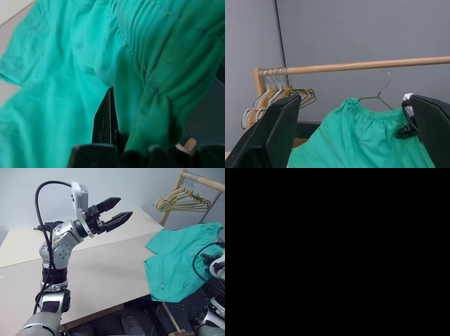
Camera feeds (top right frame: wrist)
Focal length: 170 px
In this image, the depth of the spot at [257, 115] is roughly 55.6 cm.
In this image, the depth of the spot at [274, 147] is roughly 6.5 cm.
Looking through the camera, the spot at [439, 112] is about 7.5 cm away.
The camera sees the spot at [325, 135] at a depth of 53.7 cm.
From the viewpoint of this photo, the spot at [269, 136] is 6.2 cm away.
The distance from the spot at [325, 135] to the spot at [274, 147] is 49.4 cm.
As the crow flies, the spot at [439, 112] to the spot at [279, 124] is 7.2 cm.
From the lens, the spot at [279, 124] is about 6.9 cm away.
